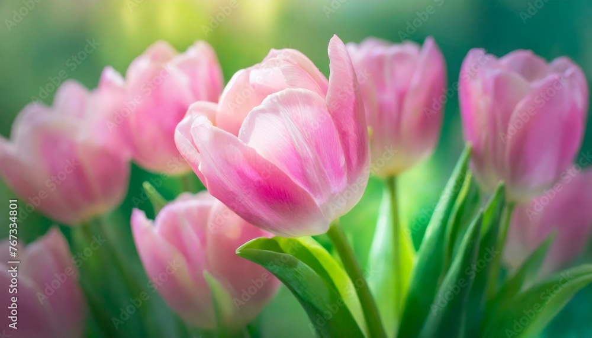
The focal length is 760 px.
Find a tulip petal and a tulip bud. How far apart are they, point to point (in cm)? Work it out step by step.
Tulip petal: pixel (347, 110), depth ≈ 22.2 cm
Tulip bud: pixel (283, 142), depth ≈ 22.0 cm
Gap across the image ≈ 2.1 cm
Depth gap = 22.2 - 22.0 = 0.2 cm
Total distance = √(gap across the image² + depth gap²) = √(2.1² + 0.2²) = 2.1 cm
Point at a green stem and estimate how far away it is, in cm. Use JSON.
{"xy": [395, 238], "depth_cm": 28.4}
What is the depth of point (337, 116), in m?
0.222
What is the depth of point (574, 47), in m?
0.303
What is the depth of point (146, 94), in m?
0.274
